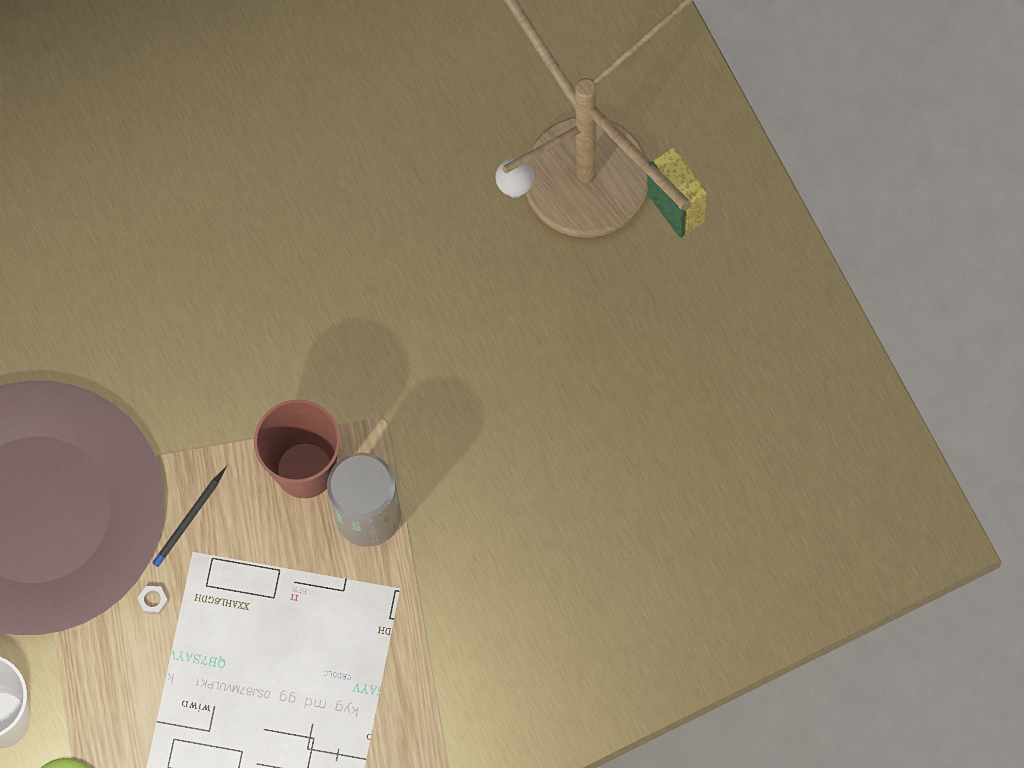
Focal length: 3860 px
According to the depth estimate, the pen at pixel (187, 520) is 3.84 m from the camera.
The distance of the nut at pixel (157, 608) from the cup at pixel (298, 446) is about 0.22 m.
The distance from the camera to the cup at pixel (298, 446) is 3.86 m.
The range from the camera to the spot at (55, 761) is 3.73 m.
